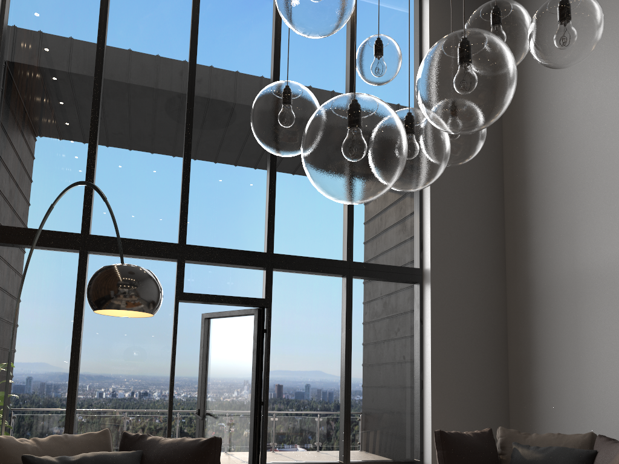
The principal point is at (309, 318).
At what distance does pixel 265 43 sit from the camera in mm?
5651

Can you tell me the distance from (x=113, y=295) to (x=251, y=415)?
314cm

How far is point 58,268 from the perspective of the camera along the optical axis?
4.76 m

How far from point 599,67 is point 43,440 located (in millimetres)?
5480

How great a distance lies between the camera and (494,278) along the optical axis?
231 inches

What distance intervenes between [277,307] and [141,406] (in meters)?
1.60

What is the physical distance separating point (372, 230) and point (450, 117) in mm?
4553

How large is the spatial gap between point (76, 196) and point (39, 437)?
7.17 ft

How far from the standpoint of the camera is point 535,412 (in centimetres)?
534

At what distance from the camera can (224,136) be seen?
212 inches

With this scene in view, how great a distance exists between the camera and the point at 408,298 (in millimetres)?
5810

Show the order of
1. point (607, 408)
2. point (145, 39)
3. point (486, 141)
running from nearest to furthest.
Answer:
point (607, 408) < point (145, 39) < point (486, 141)

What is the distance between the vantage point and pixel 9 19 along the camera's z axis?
193 inches

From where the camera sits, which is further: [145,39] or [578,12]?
[145,39]

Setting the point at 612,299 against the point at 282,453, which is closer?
the point at 612,299

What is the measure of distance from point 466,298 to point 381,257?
1.03m

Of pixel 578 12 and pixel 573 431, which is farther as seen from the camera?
pixel 573 431

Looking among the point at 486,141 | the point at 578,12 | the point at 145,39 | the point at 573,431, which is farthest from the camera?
the point at 486,141

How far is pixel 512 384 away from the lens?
5697mm

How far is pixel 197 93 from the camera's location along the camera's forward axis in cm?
536

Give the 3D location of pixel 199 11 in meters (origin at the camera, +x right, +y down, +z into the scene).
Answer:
(-1.13, -3.17, 5.47)

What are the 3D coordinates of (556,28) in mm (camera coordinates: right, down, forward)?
(634, -745, 1358)

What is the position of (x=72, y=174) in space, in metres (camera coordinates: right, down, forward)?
(-2.20, -1.33, 4.90)
